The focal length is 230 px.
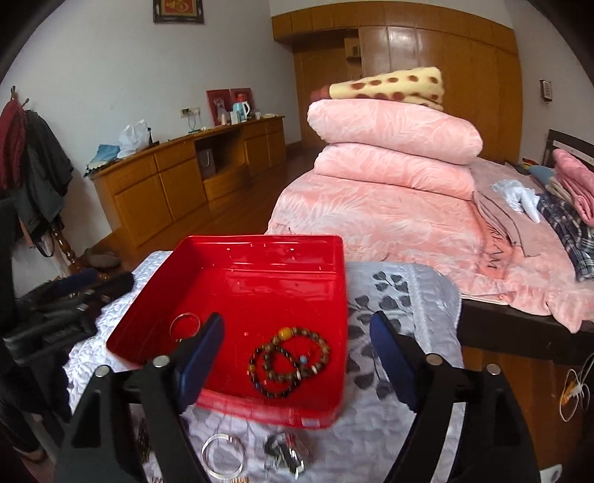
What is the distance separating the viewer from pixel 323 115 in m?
0.728

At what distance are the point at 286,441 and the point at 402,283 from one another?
26.3 cm

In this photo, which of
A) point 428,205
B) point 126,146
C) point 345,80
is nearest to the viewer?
point 428,205

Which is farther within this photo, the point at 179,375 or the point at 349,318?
the point at 349,318

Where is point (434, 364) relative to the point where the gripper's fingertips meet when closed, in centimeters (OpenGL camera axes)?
(4.9, -0.4, 6.4)

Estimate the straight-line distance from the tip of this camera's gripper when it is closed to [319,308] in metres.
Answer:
0.170

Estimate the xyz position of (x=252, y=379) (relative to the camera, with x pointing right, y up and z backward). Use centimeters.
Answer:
(-4.7, -13.4, -21.4)

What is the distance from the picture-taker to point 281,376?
21.3 cm

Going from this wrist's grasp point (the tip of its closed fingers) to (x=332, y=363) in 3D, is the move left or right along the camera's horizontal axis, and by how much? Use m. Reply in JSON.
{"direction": "right", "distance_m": 0.037}

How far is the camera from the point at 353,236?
0.669m

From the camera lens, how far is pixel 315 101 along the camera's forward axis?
0.751 meters

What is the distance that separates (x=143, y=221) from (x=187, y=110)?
130.9cm

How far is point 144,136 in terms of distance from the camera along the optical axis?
1.234m

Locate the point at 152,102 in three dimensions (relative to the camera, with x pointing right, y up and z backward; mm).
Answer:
(-1318, 1372, -1428)

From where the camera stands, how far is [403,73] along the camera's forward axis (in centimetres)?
56.7

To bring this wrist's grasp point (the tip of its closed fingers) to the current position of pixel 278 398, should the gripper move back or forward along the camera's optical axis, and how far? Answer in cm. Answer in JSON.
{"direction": "forward", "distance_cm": 6.7}

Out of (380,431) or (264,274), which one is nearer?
(380,431)

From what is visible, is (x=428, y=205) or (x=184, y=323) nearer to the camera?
(x=184, y=323)

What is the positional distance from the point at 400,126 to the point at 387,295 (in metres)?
0.614

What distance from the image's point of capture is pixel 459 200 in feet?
2.153

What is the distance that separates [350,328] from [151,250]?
59.80 inches

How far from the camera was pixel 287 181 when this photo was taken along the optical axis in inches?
87.65

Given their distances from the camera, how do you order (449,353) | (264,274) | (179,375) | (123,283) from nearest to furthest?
(179,375)
(123,283)
(449,353)
(264,274)

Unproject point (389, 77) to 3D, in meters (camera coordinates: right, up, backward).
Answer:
(0.335, 0.637, -0.596)

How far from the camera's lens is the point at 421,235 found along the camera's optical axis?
57.5 cm

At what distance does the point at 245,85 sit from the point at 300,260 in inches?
121.04

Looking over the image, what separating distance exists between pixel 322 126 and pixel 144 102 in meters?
1.797
